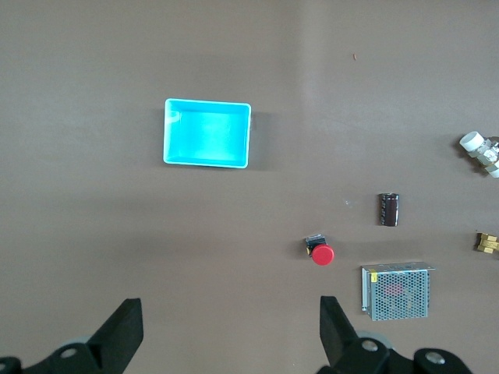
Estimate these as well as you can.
(1) tool tip to the red button near [323, 253], distance please
Options: 390 mm | 254 mm
Solution: 390 mm
